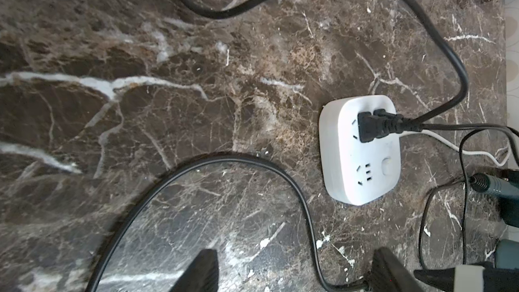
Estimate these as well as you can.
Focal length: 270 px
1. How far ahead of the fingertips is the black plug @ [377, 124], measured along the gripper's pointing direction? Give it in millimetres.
159 mm ahead.
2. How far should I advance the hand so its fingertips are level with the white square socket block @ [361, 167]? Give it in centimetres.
The white square socket block @ [361, 167] is 14.7 cm ahead.
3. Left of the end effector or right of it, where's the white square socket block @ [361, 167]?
Looks like right.
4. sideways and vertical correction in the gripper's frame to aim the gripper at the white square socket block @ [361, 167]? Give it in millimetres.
Aligning the claw with the white square socket block @ [361, 167] in the tool frame takes 66 mm right and 74 mm down.
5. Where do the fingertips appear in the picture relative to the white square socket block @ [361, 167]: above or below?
In the picture, the fingertips are below the white square socket block @ [361, 167].
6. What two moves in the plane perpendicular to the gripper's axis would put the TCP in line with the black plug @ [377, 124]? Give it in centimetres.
In the tool frame, pointing the fingers straight at the black plug @ [377, 124] calls for a shift of 8.0 cm right and 3.7 cm down.
